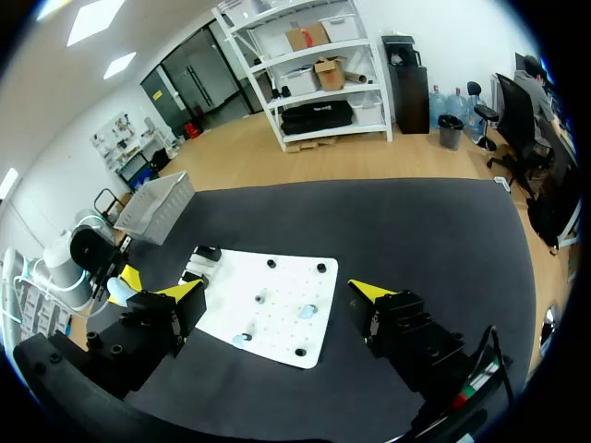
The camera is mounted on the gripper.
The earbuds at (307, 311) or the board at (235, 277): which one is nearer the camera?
the earbuds
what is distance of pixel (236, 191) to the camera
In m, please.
0.499 m
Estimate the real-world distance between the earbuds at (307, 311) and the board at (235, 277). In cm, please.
14.0 cm
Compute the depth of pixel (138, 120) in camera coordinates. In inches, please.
126.1 in
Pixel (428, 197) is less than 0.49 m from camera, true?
yep
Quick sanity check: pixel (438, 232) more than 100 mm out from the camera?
yep
